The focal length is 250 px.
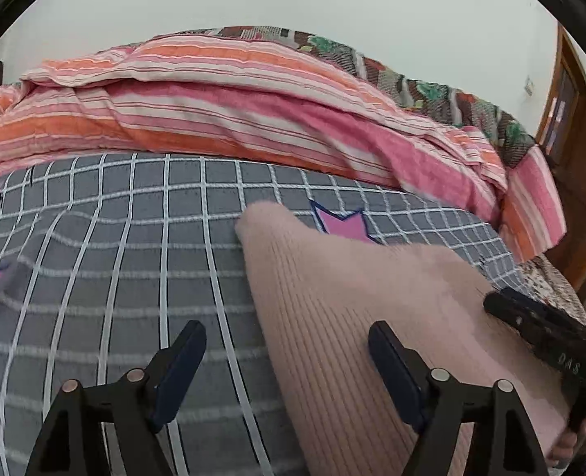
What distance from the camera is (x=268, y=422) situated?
0.110 meters

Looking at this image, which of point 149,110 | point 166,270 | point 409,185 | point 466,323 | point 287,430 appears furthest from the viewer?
point 409,185

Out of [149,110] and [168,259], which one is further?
[149,110]

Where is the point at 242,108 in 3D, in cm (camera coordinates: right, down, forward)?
(-6.8, -18.0, 31.0)

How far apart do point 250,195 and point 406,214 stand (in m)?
0.239

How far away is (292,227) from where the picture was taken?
0.690 feet

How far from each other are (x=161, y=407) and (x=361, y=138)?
0.392 meters

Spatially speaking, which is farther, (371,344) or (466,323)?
(466,323)

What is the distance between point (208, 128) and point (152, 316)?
0.866ft

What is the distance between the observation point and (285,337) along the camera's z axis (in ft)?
0.426

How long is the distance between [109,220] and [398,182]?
1.381ft

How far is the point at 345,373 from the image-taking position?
10.3cm

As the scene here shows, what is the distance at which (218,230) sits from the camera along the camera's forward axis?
9.55 inches

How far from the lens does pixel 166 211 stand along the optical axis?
239 millimetres

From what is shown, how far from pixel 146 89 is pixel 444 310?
0.429 meters

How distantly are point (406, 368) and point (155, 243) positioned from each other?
0.220 metres

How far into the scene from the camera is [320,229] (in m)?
0.287

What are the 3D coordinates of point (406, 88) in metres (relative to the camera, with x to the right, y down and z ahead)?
(0.268, -0.358, 0.472)

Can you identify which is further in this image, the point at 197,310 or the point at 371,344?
the point at 197,310

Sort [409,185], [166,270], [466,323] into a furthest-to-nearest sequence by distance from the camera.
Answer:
1. [409,185]
2. [166,270]
3. [466,323]

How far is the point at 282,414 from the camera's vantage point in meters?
0.116

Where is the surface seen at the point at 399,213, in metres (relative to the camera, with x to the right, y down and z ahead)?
(0.161, -0.039, 0.356)

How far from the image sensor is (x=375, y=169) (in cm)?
38.3
